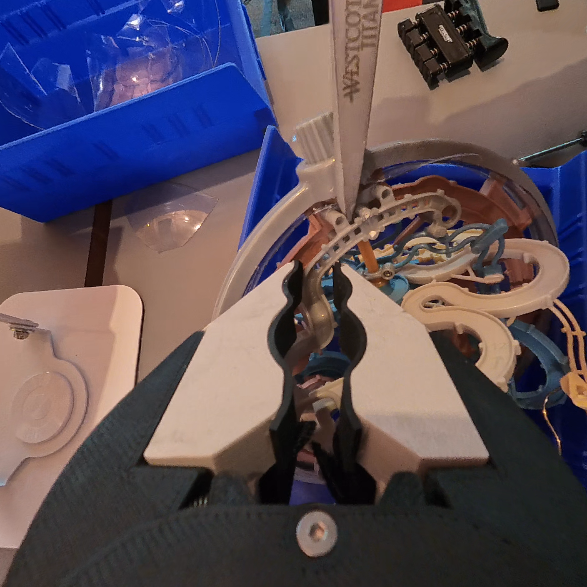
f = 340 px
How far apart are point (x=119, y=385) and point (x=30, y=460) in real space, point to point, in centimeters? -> 10.0
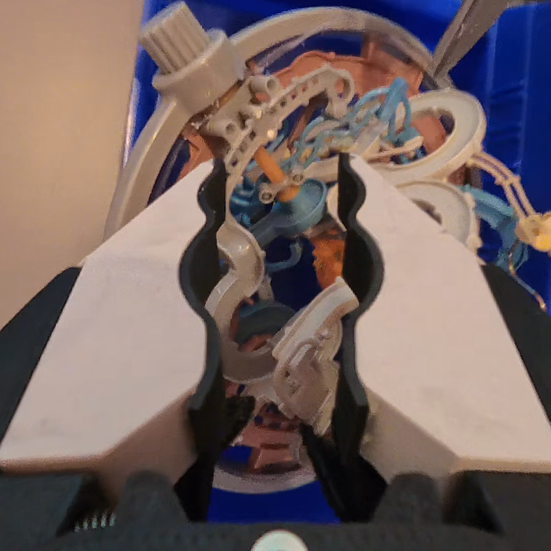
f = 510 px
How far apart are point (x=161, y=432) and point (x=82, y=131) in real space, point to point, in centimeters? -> 23.8
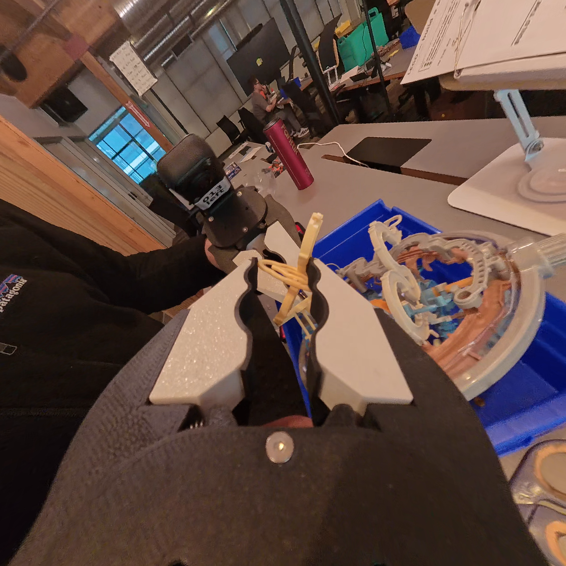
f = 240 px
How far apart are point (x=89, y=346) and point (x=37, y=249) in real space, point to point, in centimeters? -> 13.1
